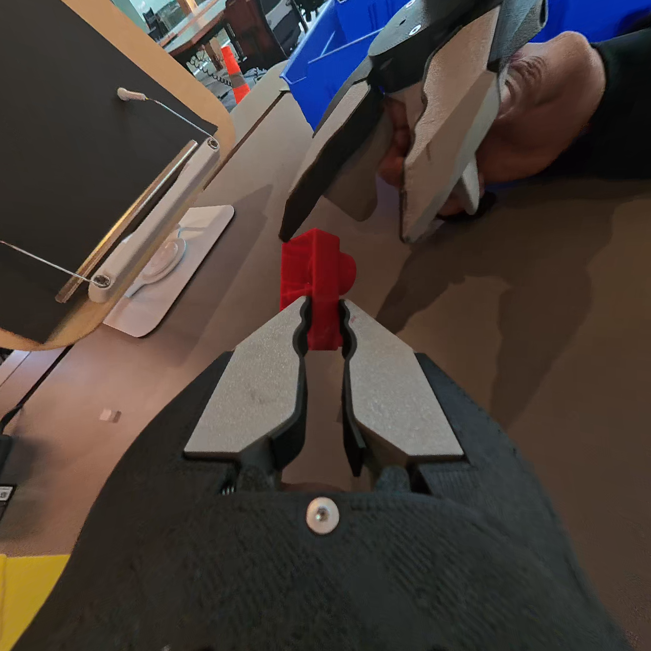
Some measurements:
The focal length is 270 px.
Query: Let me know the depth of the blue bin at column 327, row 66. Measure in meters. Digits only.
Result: 0.265
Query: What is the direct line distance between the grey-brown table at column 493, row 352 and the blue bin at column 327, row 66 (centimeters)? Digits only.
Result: 30.2
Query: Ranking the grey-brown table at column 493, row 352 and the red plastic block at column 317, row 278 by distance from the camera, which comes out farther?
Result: grey-brown table
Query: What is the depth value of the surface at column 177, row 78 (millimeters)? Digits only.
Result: 310
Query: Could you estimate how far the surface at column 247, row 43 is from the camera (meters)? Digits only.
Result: 2.113
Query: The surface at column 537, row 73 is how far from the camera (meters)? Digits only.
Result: 0.135
